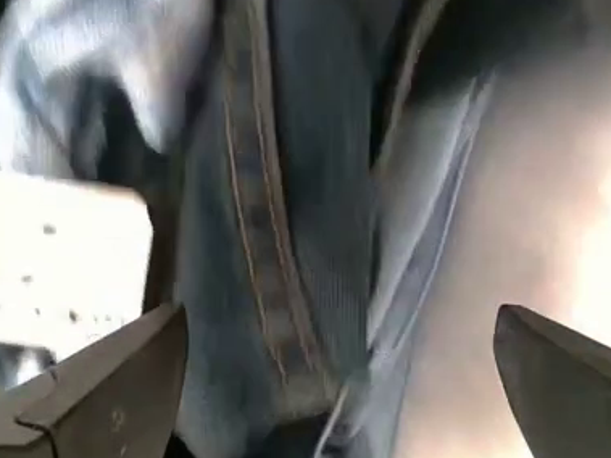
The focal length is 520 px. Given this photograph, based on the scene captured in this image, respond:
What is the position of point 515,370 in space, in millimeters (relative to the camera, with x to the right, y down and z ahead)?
(39, 26, 97)

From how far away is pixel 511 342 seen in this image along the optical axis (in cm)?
9.8

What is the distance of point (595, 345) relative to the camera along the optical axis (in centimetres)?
8.4

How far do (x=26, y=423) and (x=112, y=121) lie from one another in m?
0.096

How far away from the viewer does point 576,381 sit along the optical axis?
7.9cm

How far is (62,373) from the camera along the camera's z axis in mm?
70

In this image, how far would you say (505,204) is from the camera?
192 millimetres

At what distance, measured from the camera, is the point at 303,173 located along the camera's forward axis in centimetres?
12.9

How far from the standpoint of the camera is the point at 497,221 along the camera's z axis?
0.638 ft

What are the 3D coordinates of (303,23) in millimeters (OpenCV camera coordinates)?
(0, -47, 119)

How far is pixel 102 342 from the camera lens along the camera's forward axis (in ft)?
0.266

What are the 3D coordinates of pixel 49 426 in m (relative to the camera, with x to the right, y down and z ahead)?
(-0.029, 0.022, 0.056)

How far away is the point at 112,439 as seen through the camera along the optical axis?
69mm
